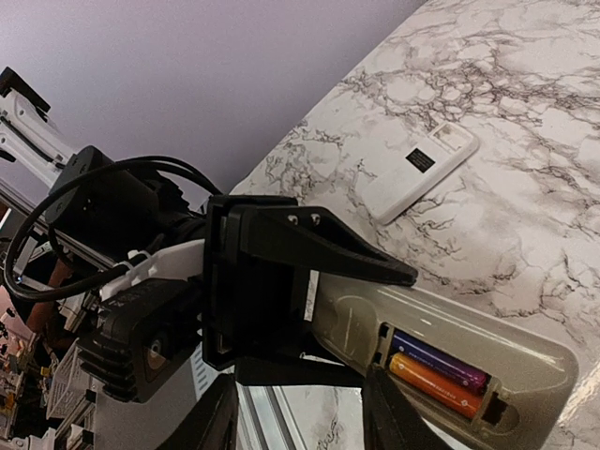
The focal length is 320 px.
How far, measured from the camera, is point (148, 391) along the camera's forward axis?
3.75 inches

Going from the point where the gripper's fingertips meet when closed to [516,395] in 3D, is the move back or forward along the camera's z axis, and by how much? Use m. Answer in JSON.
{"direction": "back", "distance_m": 0.019}

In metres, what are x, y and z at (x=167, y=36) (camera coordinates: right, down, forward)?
(-0.241, -0.360, 0.521)

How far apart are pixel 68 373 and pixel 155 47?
132.1 centimetres

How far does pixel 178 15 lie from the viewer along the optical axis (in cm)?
50.9

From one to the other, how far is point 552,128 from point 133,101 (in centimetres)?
66.4

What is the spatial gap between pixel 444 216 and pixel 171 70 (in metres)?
0.552

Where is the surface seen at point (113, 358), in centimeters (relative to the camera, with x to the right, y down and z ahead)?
(-5.6, 4.2, 8.5)

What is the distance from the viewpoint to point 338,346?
14.7 cm

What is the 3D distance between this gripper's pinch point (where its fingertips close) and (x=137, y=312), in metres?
0.058

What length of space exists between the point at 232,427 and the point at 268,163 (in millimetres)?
535

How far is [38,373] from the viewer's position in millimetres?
2094

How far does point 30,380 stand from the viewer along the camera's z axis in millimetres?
1922

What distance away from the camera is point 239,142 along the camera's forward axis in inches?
26.21

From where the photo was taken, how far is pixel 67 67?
47.4 cm

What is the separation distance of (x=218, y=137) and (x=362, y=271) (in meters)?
0.578

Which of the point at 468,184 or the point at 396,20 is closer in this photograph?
the point at 468,184

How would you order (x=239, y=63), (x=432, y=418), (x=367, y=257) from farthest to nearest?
(x=239, y=63) > (x=367, y=257) > (x=432, y=418)

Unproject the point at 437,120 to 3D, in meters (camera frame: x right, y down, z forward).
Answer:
(0.172, -0.121, 0.345)

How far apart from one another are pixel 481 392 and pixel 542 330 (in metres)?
0.126

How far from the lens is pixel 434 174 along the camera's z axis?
0.286 m

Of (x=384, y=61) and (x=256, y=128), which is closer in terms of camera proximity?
(x=384, y=61)

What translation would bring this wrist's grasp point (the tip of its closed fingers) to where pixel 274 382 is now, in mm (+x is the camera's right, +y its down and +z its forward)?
(-12, 30, 57)

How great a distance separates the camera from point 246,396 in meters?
0.305

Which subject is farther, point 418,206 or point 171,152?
point 171,152

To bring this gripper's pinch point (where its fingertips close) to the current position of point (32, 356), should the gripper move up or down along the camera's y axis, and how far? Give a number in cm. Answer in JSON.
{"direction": "down", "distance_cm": 128.2}

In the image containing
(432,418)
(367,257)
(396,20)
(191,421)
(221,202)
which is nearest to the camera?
(191,421)
